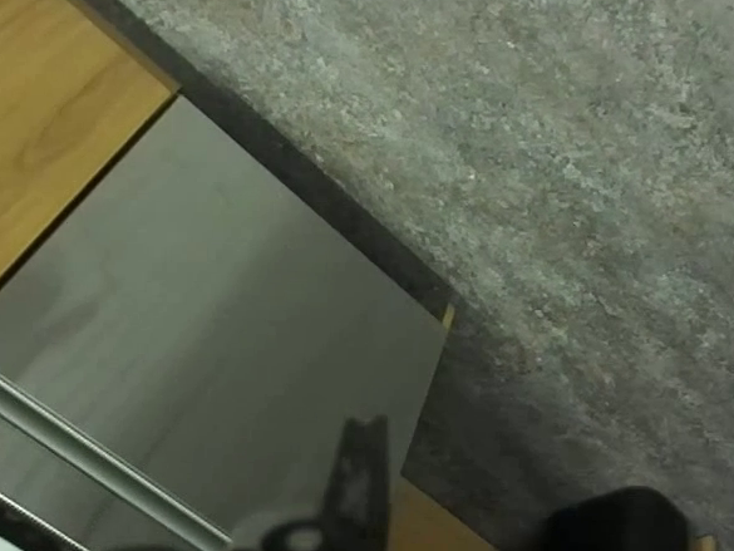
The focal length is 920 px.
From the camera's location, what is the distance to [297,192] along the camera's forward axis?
1.741m

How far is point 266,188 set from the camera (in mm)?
1571

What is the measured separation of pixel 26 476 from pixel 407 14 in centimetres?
85.8

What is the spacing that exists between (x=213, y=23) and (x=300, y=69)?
0.513ft

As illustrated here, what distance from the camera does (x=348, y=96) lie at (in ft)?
5.173

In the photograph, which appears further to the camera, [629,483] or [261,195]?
[629,483]

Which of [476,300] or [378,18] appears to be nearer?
[378,18]

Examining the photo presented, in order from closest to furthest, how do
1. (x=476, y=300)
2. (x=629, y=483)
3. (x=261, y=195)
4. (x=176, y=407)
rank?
1. (x=176, y=407)
2. (x=261, y=195)
3. (x=476, y=300)
4. (x=629, y=483)

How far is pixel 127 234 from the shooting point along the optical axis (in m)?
1.333

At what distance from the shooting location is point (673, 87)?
137.9cm

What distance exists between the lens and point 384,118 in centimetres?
158.4

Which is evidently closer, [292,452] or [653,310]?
[292,452]

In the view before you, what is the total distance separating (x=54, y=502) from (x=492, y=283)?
92.4 centimetres

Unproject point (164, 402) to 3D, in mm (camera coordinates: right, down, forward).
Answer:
(-266, 170, 1242)

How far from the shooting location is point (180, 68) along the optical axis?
5.417 ft

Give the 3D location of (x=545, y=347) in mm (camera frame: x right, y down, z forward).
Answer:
(356, 143, 1805)

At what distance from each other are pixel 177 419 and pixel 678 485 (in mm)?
1201

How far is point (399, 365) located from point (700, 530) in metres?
0.931

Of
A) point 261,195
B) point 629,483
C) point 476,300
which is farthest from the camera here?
point 629,483

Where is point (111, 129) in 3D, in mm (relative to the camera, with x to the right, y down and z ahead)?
(-372, -211, 1408)

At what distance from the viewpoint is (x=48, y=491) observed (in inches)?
42.75

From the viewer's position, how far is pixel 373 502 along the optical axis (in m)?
0.128

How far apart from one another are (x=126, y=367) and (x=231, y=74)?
24.12 inches
